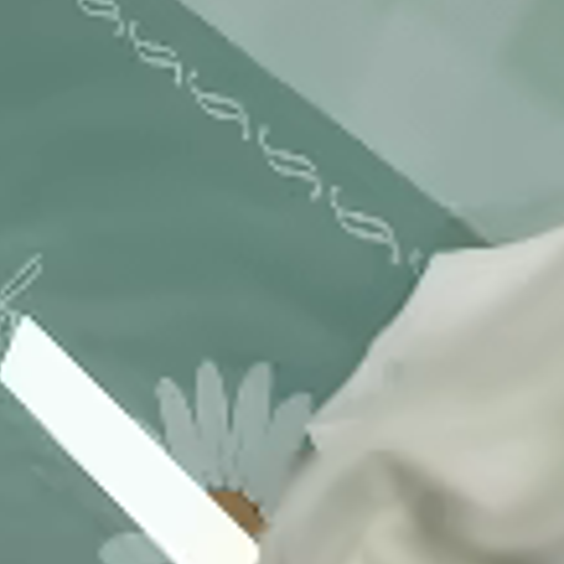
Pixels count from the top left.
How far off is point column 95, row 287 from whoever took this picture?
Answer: Around 43.3 cm.
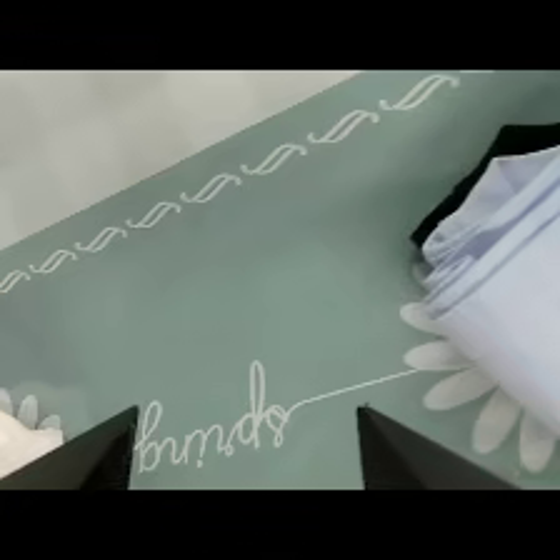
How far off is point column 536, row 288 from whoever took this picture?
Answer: Around 19.1 cm.
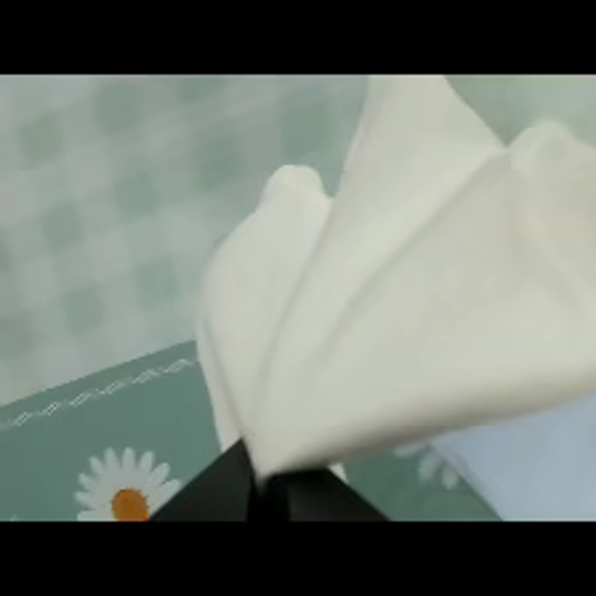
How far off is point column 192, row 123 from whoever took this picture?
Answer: Around 52.9 cm.
